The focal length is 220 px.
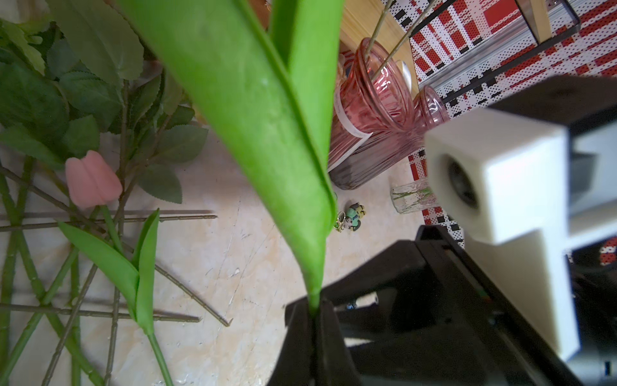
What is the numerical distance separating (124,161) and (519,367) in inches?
12.86

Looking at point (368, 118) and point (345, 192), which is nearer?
point (368, 118)

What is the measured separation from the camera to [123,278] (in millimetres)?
190

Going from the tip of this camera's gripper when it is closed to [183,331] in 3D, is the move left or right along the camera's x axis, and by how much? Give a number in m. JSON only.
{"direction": "left", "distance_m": 0.139}

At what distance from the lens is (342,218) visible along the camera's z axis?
43.7 centimetres

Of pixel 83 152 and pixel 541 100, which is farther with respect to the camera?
pixel 83 152

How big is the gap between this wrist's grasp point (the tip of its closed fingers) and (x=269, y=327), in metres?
0.240

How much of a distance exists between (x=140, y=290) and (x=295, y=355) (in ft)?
0.667

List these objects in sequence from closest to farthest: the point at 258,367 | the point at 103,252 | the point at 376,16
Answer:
the point at 103,252, the point at 258,367, the point at 376,16

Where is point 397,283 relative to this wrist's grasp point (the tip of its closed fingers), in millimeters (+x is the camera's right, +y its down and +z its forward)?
(44, -5, 17)

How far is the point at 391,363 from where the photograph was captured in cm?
8.6

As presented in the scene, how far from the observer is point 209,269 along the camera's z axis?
265 millimetres

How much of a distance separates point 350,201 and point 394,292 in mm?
366

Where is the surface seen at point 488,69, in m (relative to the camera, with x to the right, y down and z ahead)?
(0.532, -0.341, 0.651)

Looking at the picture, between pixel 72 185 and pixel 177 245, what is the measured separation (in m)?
0.105

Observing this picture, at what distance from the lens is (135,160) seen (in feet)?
0.779

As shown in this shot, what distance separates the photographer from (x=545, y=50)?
0.563 m

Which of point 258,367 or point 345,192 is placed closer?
point 258,367

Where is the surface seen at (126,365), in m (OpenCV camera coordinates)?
(-0.171, 0.151, 0.200)

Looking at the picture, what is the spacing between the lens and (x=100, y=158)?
188mm

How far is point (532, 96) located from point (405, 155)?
31.3cm

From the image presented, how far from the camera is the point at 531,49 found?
58.2cm

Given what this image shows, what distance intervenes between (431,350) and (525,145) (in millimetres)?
76

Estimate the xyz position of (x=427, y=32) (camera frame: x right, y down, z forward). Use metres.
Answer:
(0.317, -0.405, 0.591)

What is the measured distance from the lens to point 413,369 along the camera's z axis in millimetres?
83

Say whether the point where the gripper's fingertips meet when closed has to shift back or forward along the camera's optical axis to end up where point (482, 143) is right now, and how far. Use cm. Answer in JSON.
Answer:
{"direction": "back", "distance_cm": 3.0}

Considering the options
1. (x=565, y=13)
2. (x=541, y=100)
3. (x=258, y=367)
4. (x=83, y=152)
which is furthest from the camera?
(x=565, y=13)
